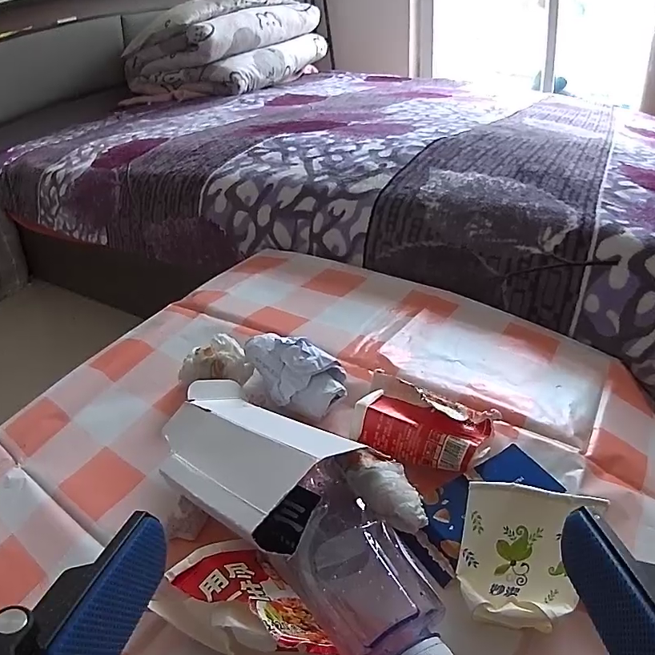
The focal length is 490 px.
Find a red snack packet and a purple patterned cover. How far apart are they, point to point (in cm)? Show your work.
Red snack packet: pixel (403, 422), depth ≈ 33.1 cm
Purple patterned cover: pixel (589, 219), depth ≈ 49.6 cm
Offset in the image plane ≈ 31.0 cm
Depth offset = 49.6 - 33.1 = 16.5 cm
Distance = √(offset in the image plane² + depth offset²) = √(31.0² + 16.5²) = 35.1 cm
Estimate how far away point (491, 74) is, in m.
2.199
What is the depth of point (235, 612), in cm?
21.5
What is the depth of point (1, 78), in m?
1.064
